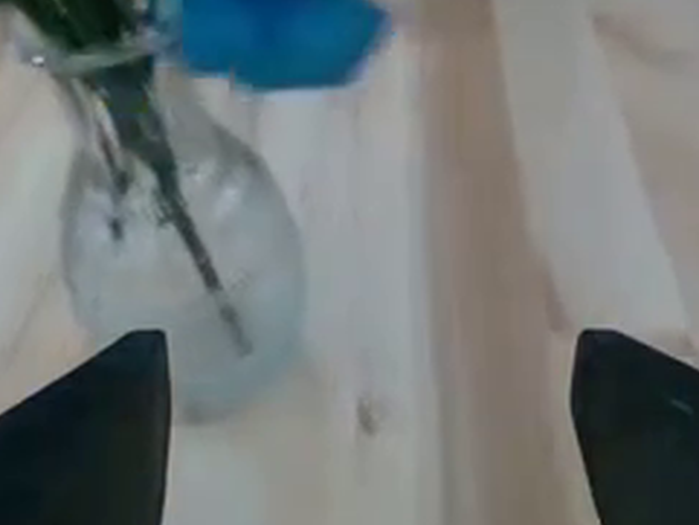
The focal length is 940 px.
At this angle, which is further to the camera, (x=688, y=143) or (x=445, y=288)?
(x=688, y=143)

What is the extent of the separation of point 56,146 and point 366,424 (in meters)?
0.221

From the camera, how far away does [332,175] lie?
0.385 metres

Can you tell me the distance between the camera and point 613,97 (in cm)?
39.9

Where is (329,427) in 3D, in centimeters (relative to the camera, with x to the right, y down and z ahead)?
(-0.7, 5.0, 29.3)

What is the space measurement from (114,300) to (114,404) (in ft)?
0.617

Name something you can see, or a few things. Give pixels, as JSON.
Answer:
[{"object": "clear vase", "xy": [175, 250]}]

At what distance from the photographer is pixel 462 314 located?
0.321 m

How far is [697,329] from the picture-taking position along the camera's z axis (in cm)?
30.4

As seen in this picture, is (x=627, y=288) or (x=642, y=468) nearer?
(x=642, y=468)

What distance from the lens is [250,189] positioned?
0.268 metres

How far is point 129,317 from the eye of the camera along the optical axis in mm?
268

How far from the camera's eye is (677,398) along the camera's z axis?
8.8 cm

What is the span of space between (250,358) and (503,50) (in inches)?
8.65

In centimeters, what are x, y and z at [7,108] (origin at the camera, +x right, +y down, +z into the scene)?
(-17.2, -7.7, 45.6)

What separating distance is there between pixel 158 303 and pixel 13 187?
17.7 centimetres

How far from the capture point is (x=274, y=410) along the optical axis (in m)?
0.301

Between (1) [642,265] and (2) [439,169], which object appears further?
(2) [439,169]
